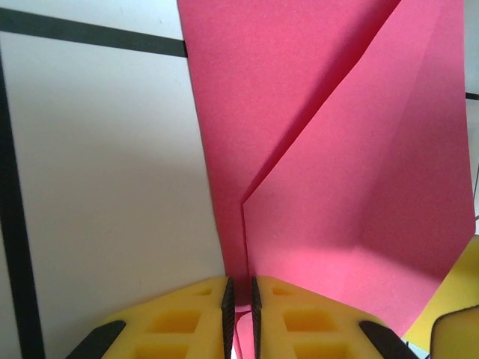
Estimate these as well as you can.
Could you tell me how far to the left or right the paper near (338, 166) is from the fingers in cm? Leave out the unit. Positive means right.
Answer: 3.6
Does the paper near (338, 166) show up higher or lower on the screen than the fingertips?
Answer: higher
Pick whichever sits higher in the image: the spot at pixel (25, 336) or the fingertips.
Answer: the fingertips
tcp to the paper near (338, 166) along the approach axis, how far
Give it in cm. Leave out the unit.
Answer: 3.3
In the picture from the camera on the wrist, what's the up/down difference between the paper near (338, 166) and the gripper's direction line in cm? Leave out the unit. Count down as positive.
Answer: -2.8
